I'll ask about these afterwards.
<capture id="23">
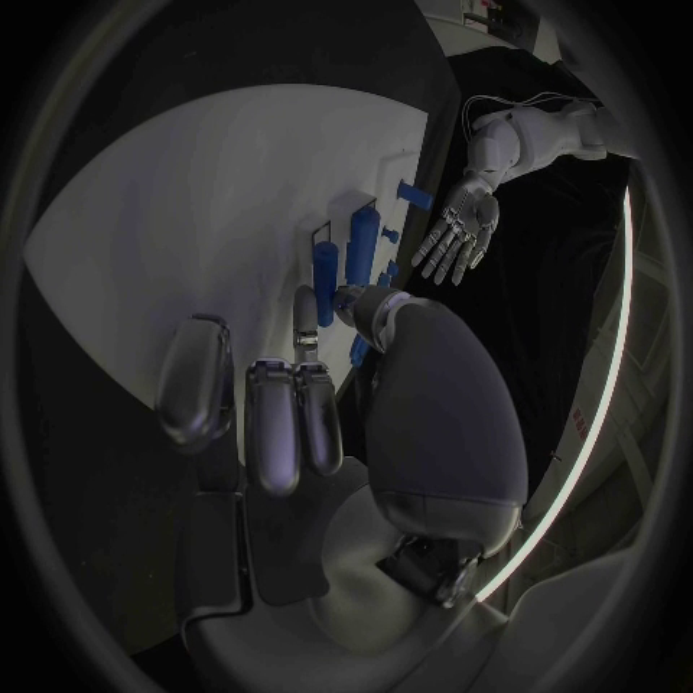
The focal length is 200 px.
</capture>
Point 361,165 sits 11 cm from the camera.
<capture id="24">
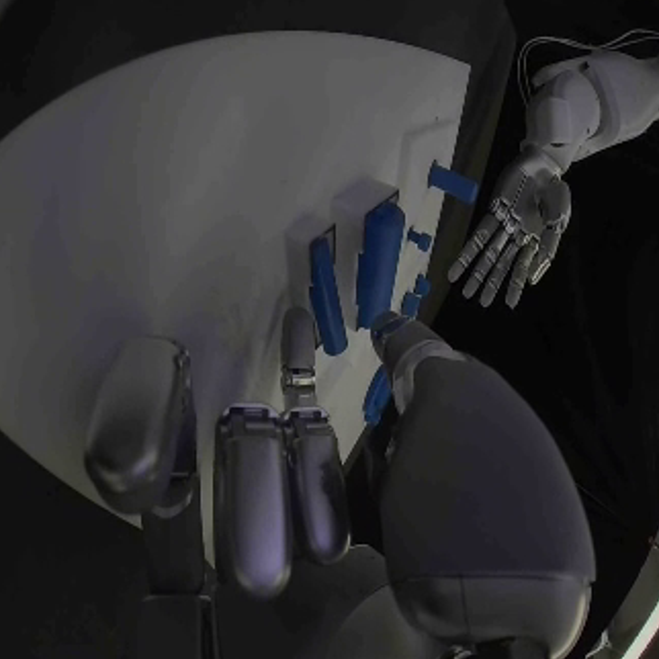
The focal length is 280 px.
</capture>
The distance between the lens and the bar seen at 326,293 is 12 cm.
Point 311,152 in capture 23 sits 8 cm from the camera.
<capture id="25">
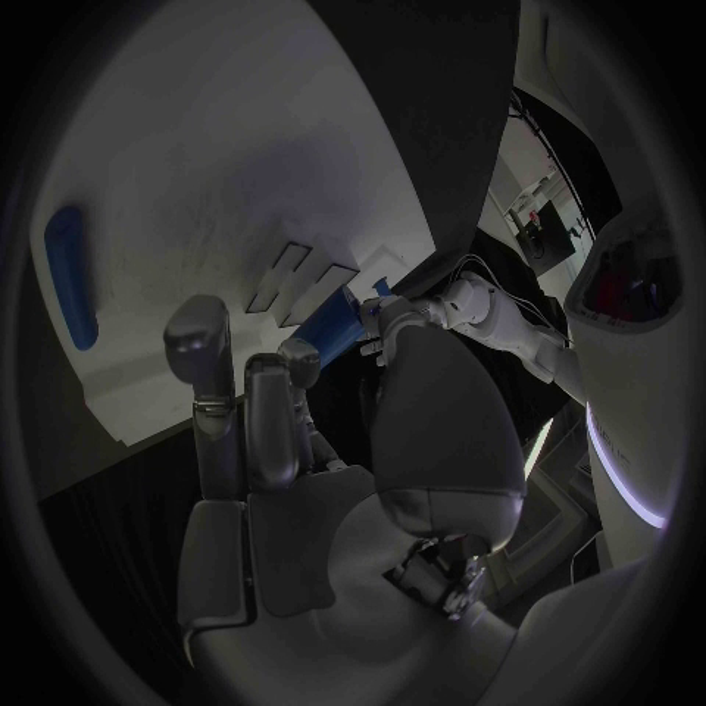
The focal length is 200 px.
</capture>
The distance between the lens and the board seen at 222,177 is 5 cm.
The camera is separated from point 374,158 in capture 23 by 12 cm.
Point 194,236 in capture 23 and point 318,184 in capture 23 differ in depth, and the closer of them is point 194,236 in capture 23.
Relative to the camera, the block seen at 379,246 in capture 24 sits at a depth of 14 cm.
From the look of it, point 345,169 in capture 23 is 10 cm from the camera.
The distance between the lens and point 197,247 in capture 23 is 6 cm.
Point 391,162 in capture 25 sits 9 cm from the camera.
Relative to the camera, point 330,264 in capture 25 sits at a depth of 12 cm.
